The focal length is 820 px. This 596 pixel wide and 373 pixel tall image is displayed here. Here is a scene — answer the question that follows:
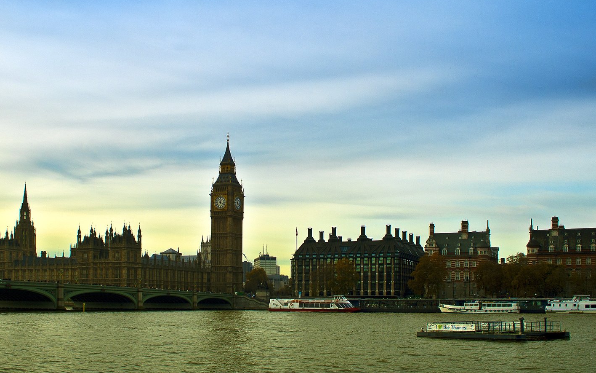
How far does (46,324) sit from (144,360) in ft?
114

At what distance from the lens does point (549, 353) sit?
1973 inches

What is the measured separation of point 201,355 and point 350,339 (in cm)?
1654

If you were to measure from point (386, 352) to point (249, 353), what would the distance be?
8625 millimetres

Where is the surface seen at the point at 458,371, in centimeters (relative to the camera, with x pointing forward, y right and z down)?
(4163, 819, 938)

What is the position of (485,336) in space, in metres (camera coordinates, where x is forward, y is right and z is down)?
(59.05, 13.56, 10.78)

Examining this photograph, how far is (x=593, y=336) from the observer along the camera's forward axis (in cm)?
6418

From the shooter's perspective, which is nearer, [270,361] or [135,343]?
[270,361]

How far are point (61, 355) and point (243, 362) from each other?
1092cm

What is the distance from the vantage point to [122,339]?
59.5m

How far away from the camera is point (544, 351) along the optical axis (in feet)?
168

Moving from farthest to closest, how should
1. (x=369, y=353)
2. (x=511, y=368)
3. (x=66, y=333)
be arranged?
(x=66, y=333), (x=369, y=353), (x=511, y=368)

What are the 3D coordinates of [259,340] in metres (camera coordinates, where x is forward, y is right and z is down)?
(62.54, -2.95, 11.77)

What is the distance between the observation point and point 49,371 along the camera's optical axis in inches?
1584

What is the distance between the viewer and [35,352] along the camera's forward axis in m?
49.0

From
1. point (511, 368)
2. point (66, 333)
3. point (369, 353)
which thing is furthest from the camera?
point (66, 333)

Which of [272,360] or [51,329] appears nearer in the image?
[272,360]

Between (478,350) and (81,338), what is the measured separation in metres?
28.6

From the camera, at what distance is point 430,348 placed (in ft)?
177

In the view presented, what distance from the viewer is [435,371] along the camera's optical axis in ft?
137

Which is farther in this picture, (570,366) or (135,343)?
(135,343)

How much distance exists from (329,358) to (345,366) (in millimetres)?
4542

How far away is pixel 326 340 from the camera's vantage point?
6214 cm
